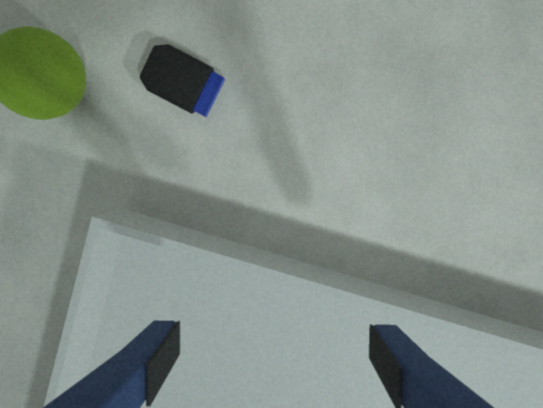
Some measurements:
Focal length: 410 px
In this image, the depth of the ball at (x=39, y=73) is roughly 180 mm.
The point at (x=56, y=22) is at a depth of 217 mm.
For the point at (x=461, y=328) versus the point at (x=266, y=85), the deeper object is the point at (x=266, y=85).
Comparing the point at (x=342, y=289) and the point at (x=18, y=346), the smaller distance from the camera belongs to the point at (x=342, y=289).
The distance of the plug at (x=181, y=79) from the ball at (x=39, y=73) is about 63 mm.
